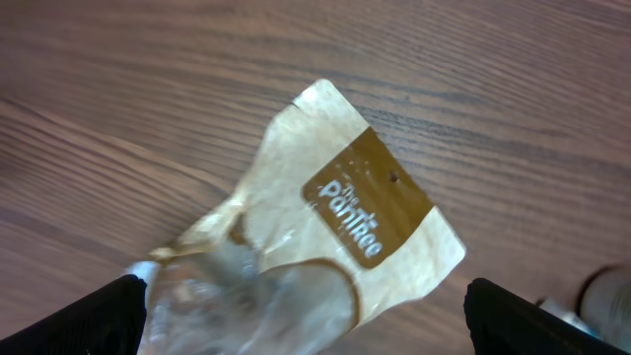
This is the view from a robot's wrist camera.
For the next grasp on the packet @ (327,245), shift left or shift right?

right

The packet @ (327,245) — how far ahead of the fingertips along the approach axis?

0.11 metres

